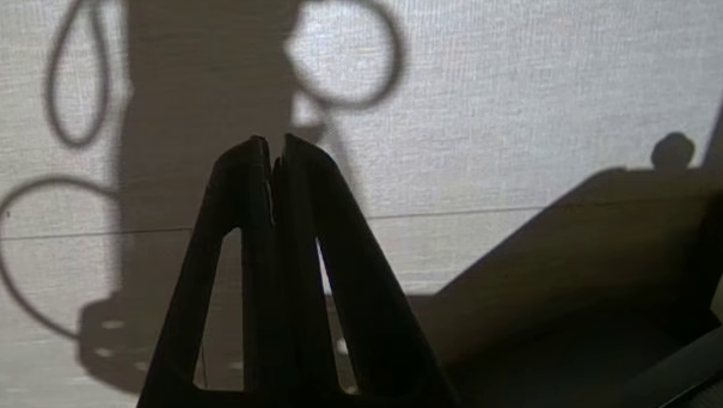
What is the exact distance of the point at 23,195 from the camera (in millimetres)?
470

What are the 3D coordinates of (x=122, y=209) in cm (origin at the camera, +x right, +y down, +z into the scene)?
(-15.4, 0.4, 48.5)

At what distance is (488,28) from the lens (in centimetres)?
47.7

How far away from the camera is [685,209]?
0.548 meters

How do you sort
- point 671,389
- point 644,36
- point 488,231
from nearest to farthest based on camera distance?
point 671,389 < point 644,36 < point 488,231

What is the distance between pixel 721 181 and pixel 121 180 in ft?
1.240

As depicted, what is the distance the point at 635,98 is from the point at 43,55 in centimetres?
35.7

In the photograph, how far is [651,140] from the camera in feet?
1.721

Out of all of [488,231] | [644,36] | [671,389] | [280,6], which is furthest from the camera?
[488,231]

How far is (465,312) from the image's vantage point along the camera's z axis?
55.6cm

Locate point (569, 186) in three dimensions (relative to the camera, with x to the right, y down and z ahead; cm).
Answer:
(12.7, -1.2, 52.9)

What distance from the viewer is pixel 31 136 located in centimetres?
45.6

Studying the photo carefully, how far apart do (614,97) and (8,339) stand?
425 millimetres

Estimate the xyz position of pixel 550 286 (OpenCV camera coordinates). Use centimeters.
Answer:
(12.1, 5.4, 55.6)

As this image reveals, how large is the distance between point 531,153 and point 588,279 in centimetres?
10.2

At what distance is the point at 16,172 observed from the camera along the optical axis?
0.463 metres

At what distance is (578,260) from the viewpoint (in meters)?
0.552

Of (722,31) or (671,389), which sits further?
(722,31)

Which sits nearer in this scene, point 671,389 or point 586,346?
point 671,389

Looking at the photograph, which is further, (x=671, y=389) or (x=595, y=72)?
(x=595, y=72)

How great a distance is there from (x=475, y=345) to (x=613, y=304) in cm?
9.5

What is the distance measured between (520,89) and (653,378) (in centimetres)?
19.1

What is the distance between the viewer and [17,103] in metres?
0.446
